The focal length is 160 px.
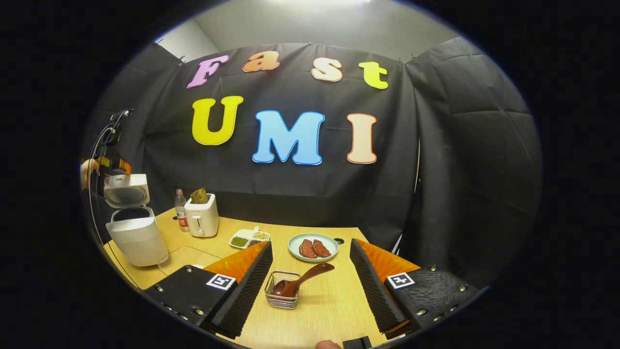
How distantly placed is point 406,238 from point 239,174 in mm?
1042

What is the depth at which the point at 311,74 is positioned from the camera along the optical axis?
71.0 cm

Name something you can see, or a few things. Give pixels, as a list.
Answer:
- wire chopstick holder [282,293]
- wooden table [329,305]

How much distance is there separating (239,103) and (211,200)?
577 mm

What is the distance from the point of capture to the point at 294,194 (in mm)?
791

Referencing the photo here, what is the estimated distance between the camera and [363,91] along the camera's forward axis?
0.747 metres

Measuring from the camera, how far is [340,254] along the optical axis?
535 millimetres

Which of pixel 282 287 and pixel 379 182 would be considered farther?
pixel 379 182

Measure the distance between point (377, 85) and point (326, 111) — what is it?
425 millimetres

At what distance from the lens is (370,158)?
784mm

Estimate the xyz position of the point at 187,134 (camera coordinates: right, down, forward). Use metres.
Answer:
(-0.711, -0.277, 0.653)

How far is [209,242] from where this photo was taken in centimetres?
50.2

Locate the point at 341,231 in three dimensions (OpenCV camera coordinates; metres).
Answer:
(0.159, 0.315, 0.744)

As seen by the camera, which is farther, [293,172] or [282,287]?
[293,172]

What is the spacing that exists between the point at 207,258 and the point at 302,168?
2.099 ft

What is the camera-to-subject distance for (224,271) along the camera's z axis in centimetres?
7.5

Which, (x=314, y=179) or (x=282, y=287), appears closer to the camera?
(x=282, y=287)

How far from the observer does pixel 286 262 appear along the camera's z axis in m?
0.471
